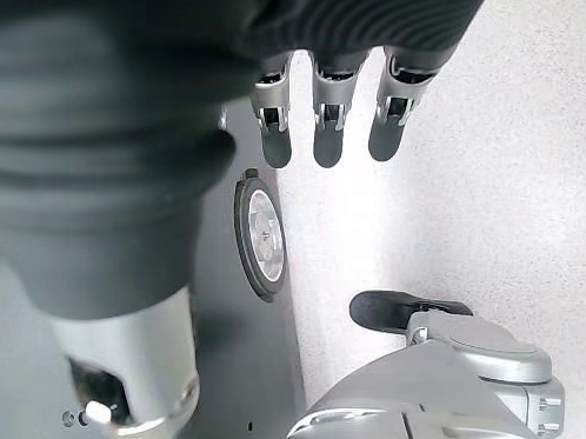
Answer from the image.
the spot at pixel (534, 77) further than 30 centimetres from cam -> yes
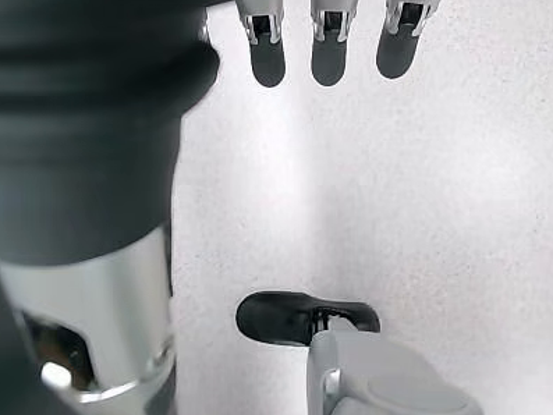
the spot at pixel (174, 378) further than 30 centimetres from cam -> yes
